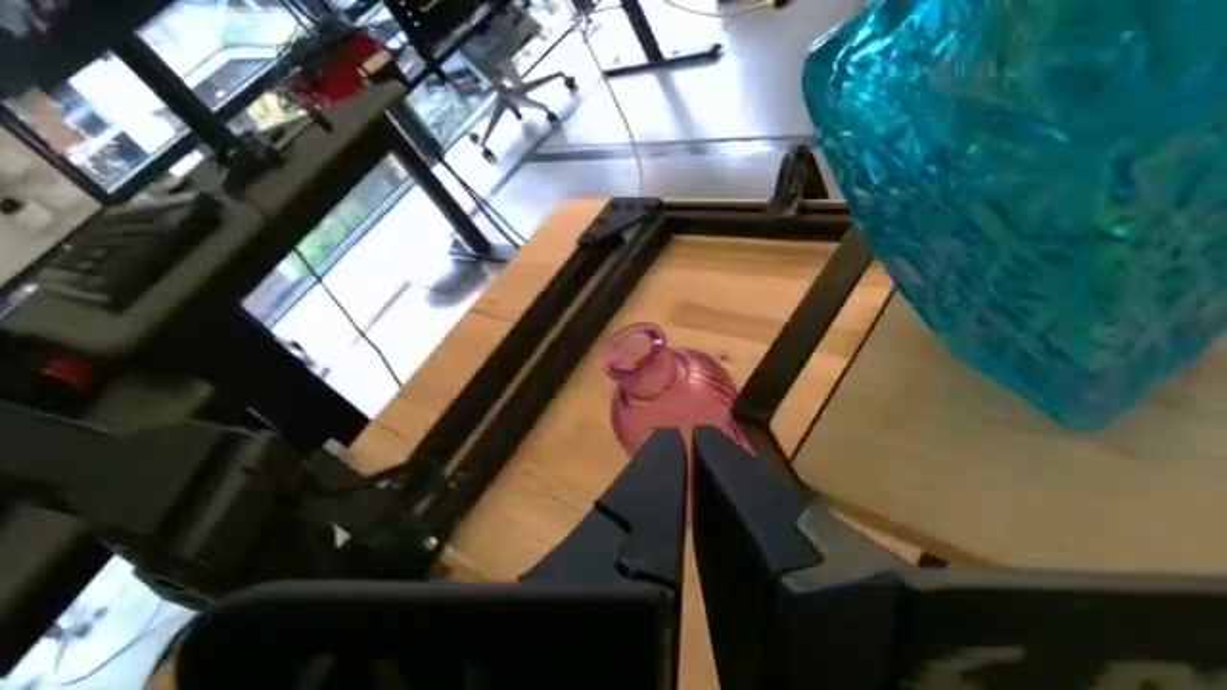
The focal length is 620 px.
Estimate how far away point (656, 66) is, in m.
3.111
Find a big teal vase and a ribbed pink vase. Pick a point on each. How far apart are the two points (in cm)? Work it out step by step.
Big teal vase: pixel (1020, 115), depth ≈ 9.6 cm
Ribbed pink vase: pixel (675, 391), depth ≈ 27.0 cm
Offset in the image plane ≈ 6.9 cm
Depth offset = 27.0 - 9.6 = 17.4 cm
Distance = √(offset in the image plane² + depth offset²) = √(6.9² + 17.4²) = 18.7 cm
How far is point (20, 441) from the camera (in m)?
0.313
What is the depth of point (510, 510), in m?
0.412
